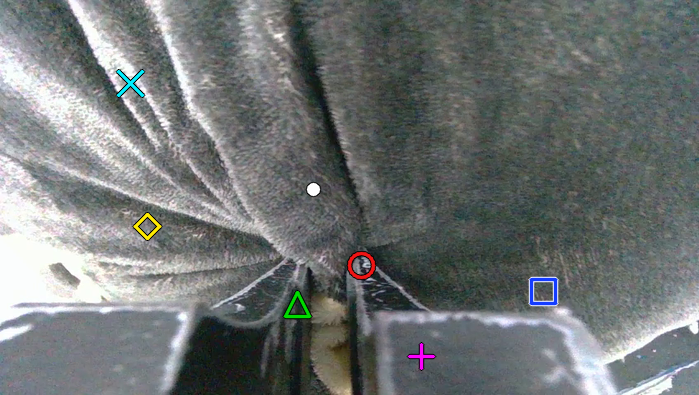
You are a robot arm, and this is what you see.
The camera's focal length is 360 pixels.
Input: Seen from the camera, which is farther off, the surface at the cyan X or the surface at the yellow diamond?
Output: surface at the yellow diamond
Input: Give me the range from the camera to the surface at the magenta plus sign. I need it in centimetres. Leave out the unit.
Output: 3.2
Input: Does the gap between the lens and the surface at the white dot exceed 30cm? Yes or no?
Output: No.
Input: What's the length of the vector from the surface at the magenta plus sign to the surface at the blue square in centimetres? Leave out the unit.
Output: 13.5
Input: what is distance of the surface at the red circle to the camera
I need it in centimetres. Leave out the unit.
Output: 10.7
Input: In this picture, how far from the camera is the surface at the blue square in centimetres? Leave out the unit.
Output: 14.3
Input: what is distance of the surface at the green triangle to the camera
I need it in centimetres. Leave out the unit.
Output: 7.9
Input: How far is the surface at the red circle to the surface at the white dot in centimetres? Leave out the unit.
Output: 3.1
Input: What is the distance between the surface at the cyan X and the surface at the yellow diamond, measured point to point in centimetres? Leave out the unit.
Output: 6.1
